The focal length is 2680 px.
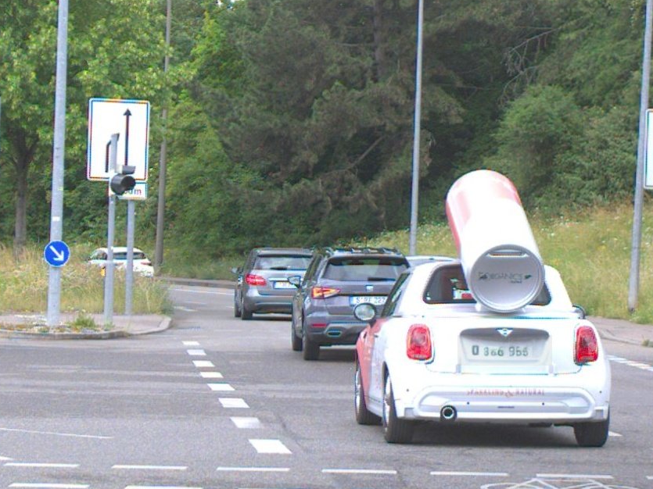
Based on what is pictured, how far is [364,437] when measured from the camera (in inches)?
844

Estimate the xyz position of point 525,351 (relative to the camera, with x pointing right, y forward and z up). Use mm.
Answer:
(1461, 19842, -779)

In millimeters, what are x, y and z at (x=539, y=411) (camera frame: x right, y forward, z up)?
(1558, 19760, -1218)

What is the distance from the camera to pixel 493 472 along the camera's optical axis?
18235mm

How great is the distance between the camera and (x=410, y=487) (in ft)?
55.0

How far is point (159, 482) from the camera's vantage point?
16.8 meters

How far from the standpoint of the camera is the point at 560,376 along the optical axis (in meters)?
19.8

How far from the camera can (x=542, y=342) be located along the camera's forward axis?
19.8 meters

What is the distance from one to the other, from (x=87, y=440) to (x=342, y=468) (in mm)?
2996

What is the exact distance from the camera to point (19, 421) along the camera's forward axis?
22.6 m

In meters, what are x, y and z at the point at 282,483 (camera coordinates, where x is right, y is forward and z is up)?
(-0.27, 16.87, -1.50)

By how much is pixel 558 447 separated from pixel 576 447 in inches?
5.7

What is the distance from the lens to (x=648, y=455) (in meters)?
19.9

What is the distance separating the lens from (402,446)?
20.5 meters
